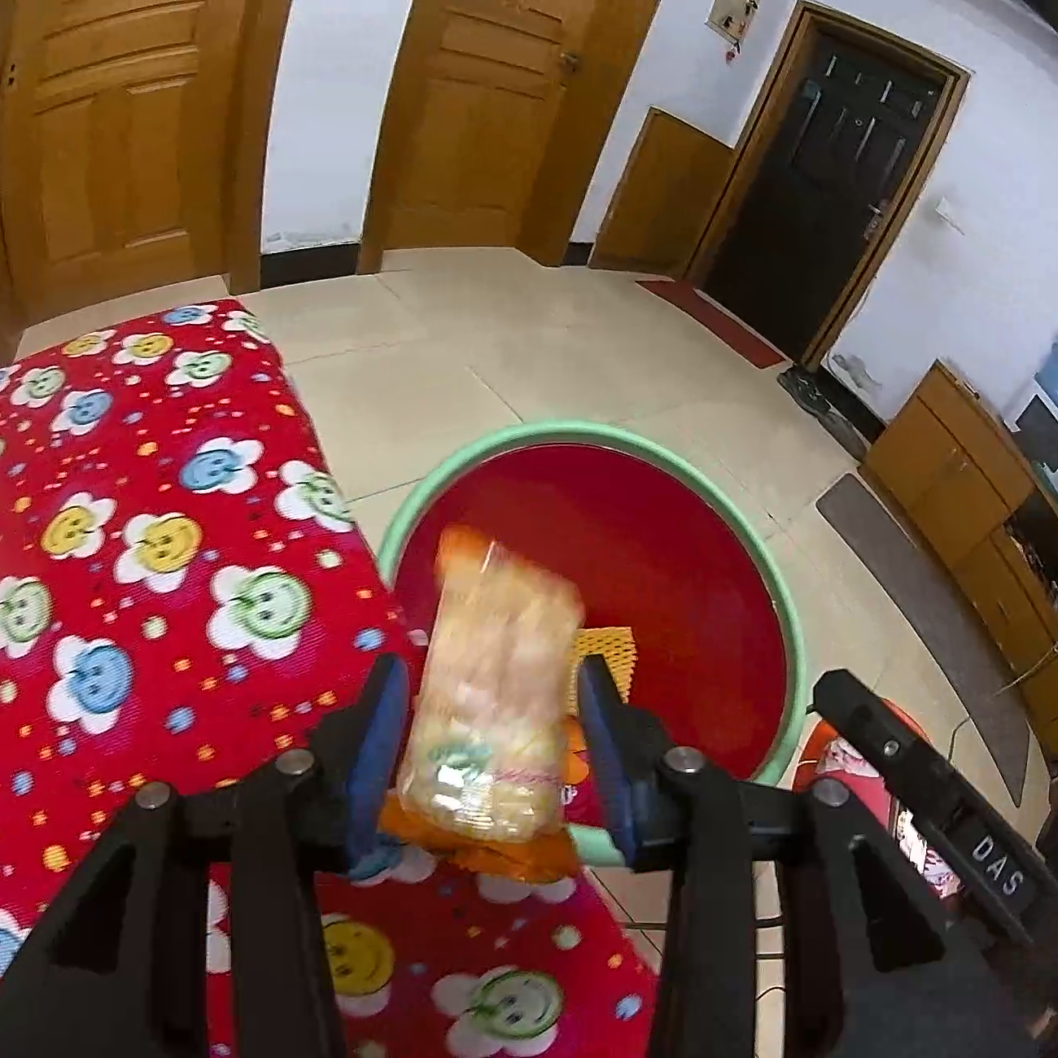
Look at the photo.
- Looking at the picture, what's the actual width of the snack bag?
- 3.3 cm
- Estimate how far from the lens the snack bag is.
- 9.9 cm
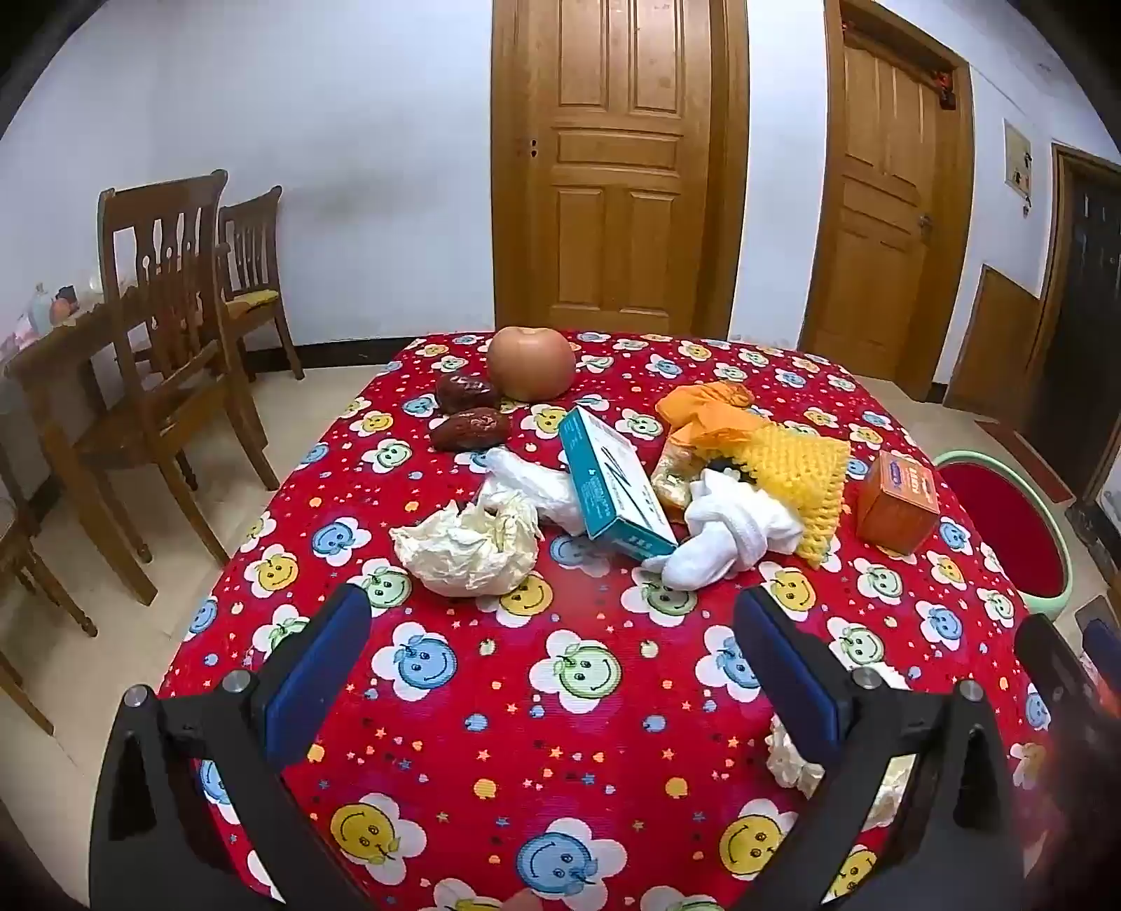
- Estimate how far from the lens the white plastic wrap at <473, 551> is.
- 17.4 cm
